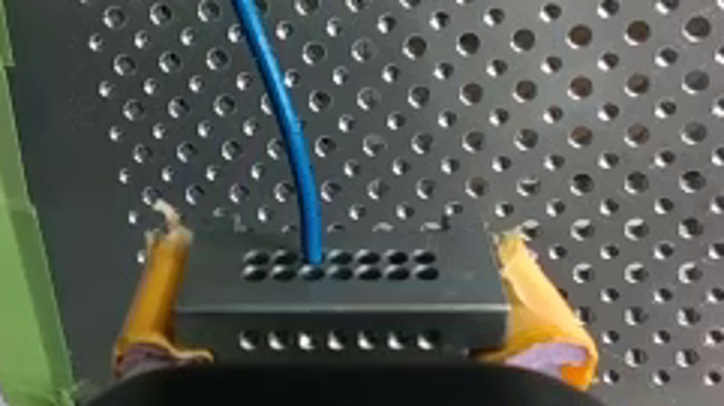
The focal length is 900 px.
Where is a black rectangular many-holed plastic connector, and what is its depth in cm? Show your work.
Location: (398, 302)
Edge pixels: (181, 296), (503, 296)
Size in the image = 503 - 181 = 322 px
Real size ~ 4.0 cm
Depth = focal length * real size / size in the image = 900 * 4.0 / 322 = 11.2 cm
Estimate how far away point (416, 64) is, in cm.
34.8
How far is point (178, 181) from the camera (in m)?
0.388
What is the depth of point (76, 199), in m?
0.402
